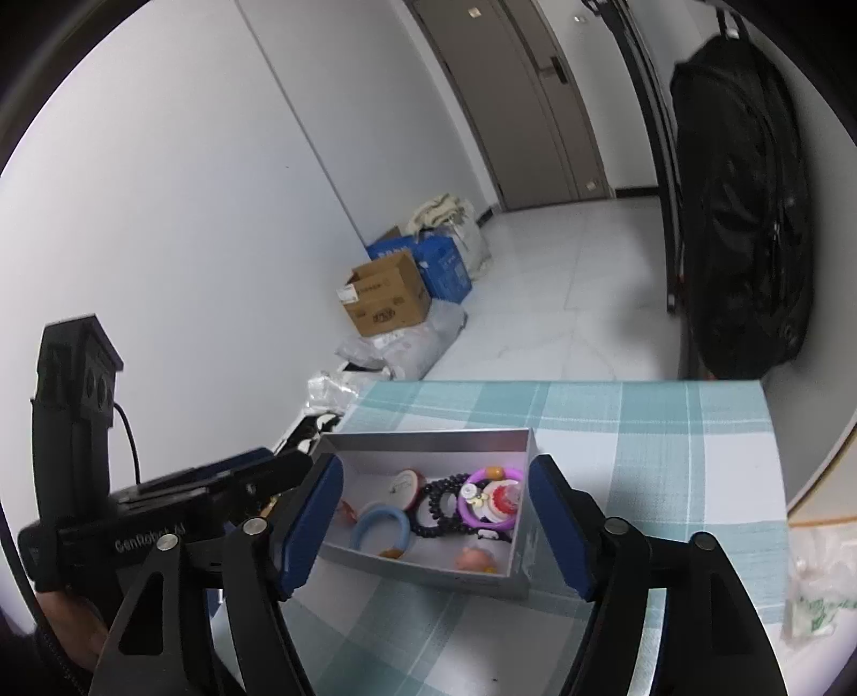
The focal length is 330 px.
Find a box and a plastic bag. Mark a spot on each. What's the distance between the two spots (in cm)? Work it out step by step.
Box: at (385, 295), depth ≈ 108.7 cm
Plastic bag: at (408, 351), depth ≈ 107.2 cm
Difference in the image plane ≈ 20.8 cm
Depth difference = 108.7 - 107.2 = 1.5 cm
Total distance = √(difference in the image plane² + depth difference²) = √(20.8² + 1.5²) = 20.9 cm
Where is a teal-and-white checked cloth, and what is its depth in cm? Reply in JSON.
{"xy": [674, 458], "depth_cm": 19.1}
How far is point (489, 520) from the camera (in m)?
0.21
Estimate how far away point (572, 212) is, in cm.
183.7
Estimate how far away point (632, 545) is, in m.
0.06
